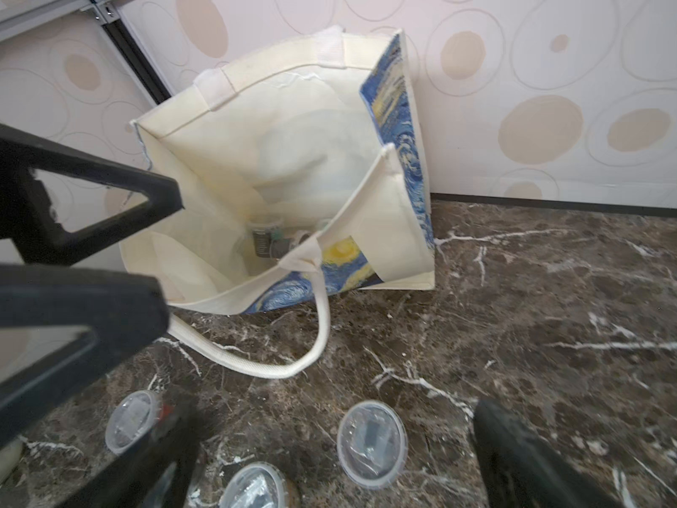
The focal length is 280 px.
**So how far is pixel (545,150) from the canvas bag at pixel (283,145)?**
About 405 millimetres.

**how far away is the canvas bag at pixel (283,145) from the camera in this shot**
About 421 millimetres.

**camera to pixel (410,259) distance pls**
About 347 millimetres.

